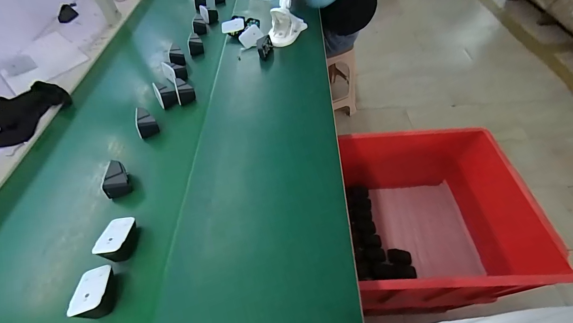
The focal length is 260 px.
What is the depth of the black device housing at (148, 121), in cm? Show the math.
Opposite edges: (140, 107), (151, 136)
Physical size ≈ 7.0 cm
Size in the image = √((151 − 140)² + (136 − 107)²) = 31 px
Distance from the camera = focal length × physical size ÷ size in the image = 260 × 7.0 ÷ 31 = 58.7 cm
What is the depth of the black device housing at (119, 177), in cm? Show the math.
Opposite edges: (113, 160), (113, 198)
Physical size ≈ 7.4 cm
Size in the image = 198 − 160 = 38 px
Distance from the camera = focal length × physical size ÷ size in the image = 260 × 7.4 ÷ 38 = 50.6 cm
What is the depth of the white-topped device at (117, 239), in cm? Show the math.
Opposite edges: (92, 247), (135, 247)
Physical size ≈ 7.0 cm
Size in the image = 135 − 92 = 43 px
Distance from the camera = focal length × physical size ÷ size in the image = 260 × 7.0 ÷ 43 = 42.3 cm
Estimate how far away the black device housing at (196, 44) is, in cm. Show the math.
Opposite edges: (192, 33), (198, 55)
Physical size ≈ 6.9 cm
Size in the image = √((198 − 192)² + (55 − 33)²) = 23 px
Distance from the camera = focal length × physical size ÷ size in the image = 260 × 6.9 ÷ 23 = 78.0 cm
